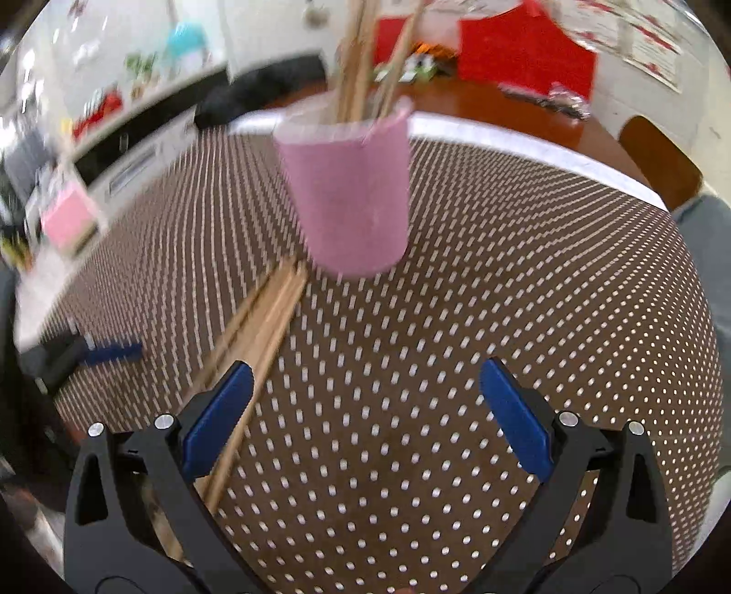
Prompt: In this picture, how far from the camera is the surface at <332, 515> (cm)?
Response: roughly 10.6 centimeters

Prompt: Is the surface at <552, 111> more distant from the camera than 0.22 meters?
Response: yes

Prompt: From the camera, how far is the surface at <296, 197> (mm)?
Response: roughly 169 millimeters

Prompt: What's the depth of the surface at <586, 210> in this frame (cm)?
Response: roughly 23.2 centimeters

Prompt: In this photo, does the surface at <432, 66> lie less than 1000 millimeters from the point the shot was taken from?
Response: yes

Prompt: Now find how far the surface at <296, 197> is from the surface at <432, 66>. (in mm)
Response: roughly 777 millimeters

